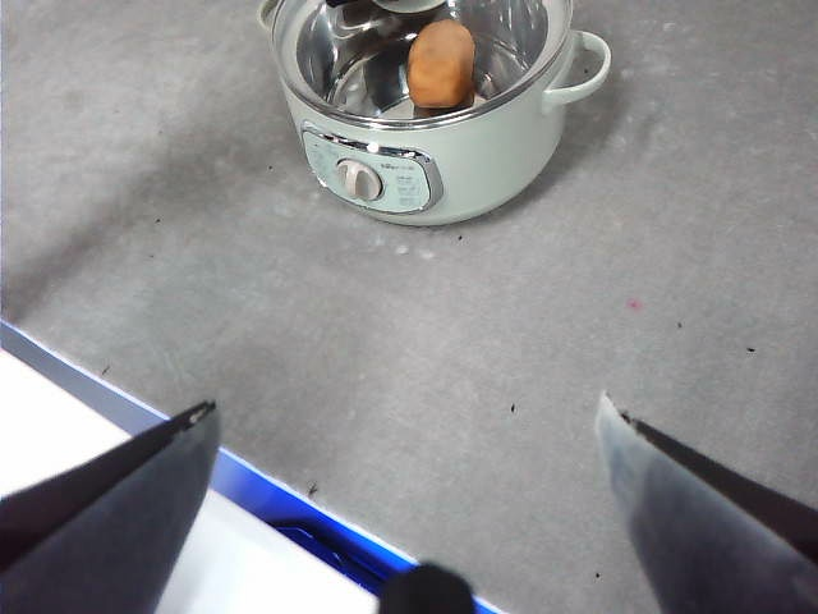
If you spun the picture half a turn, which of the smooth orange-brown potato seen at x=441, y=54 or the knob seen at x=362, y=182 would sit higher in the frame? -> The knob
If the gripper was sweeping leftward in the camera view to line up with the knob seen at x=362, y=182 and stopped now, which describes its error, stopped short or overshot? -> Stopped short
